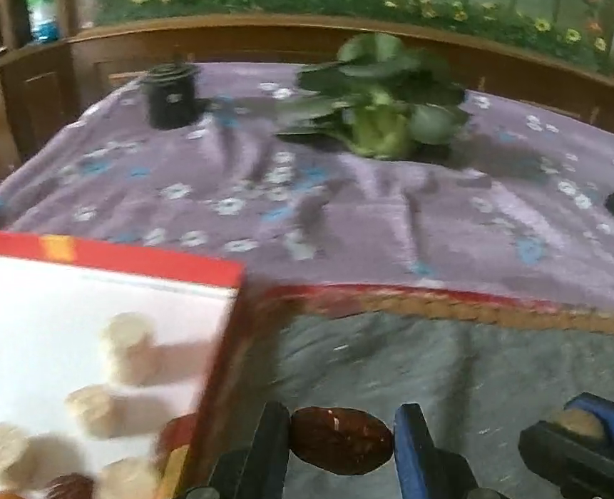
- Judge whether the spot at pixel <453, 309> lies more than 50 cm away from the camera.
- no
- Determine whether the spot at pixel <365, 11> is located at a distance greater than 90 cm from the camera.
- yes
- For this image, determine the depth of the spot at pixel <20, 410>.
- 18.8 cm
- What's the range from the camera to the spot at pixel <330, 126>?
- 42.1 cm
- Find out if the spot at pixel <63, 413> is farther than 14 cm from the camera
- yes
